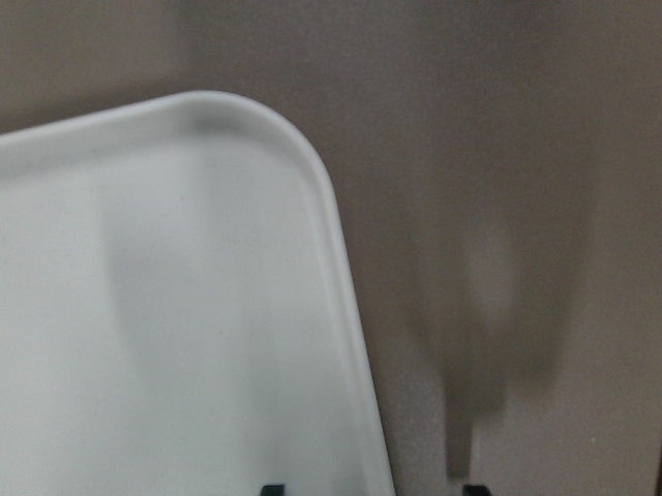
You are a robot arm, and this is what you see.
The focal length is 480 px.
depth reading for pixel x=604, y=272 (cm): 14.6
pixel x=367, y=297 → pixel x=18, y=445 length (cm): 13.2
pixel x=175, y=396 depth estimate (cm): 15.8
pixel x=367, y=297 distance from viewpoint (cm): 15.1
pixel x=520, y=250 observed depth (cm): 14.5
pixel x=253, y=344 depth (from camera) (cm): 15.4
